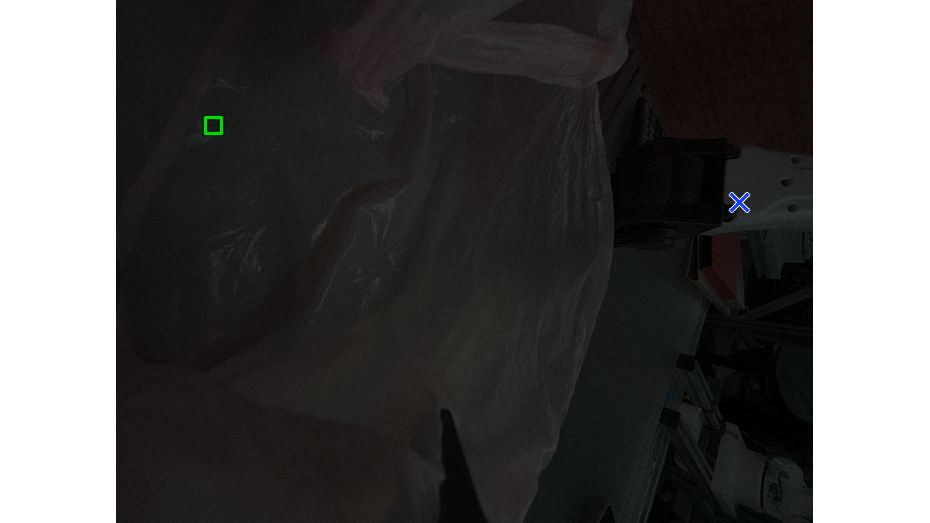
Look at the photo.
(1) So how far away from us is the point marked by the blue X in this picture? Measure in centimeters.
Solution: 25.2
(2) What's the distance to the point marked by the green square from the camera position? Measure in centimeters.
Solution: 16.3
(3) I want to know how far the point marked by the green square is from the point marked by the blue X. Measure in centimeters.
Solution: 37.7
